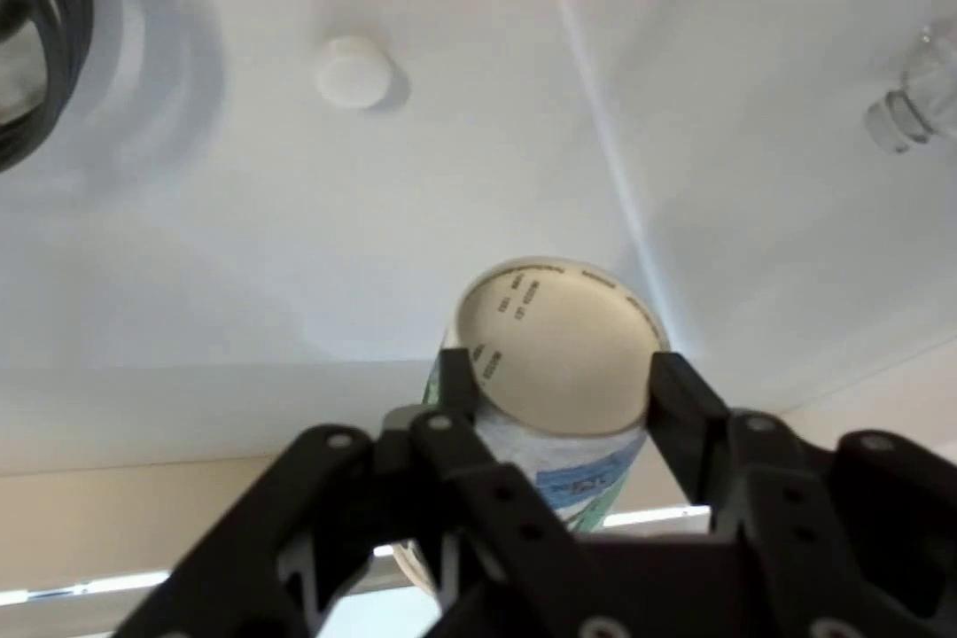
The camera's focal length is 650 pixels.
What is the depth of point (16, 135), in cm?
22.3
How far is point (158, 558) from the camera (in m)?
0.66
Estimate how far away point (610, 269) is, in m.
0.42
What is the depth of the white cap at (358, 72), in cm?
23.6
